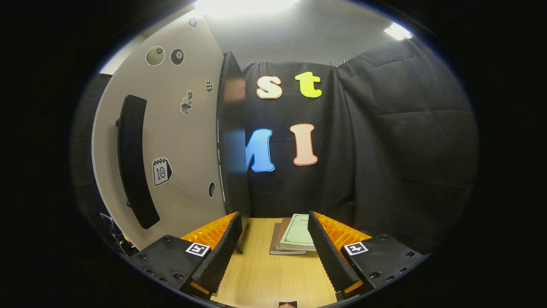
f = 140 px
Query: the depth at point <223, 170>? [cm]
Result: 37.4 cm
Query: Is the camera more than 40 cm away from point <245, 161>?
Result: Yes
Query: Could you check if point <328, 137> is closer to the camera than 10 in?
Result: No
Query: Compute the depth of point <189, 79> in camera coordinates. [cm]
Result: 19.2 cm
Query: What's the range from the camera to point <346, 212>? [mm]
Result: 748 mm
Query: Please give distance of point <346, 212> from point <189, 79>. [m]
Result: 1.041 m
